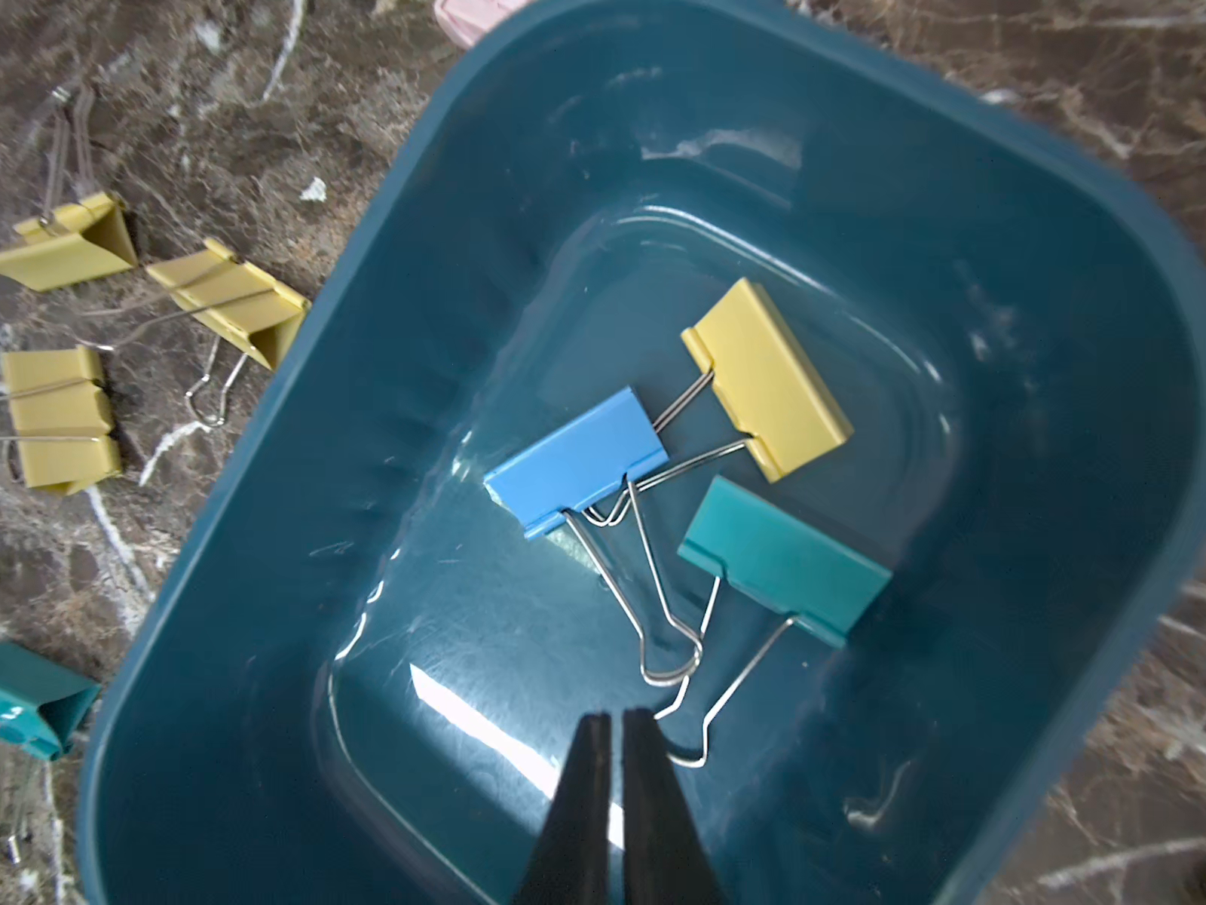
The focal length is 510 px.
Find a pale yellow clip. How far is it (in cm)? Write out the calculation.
Position in the image: (64, 469)
Edges: (48, 351), (77, 492)
Span in the image = sqrt((77 - 48)^2 + (492 - 351)^2) = 144 px
Real span ≈ 5.3 cm
Depth = focal length * real span / span in the image = 510 * 5.3 / 144 = 18.8 cm
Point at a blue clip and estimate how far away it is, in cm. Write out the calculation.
Position in the image: (571, 469)
Edges: (509, 509), (649, 422)
Span in the image = sqrt((649 - 509)^2 + (509 - 422)^2) = 165 px
Real span ≈ 4.9 cm
Depth = focal length * real span / span in the image = 510 * 4.9 / 165 = 15.1 cm
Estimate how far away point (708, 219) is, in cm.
15.8
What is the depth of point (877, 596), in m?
0.147
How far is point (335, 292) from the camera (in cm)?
11.3
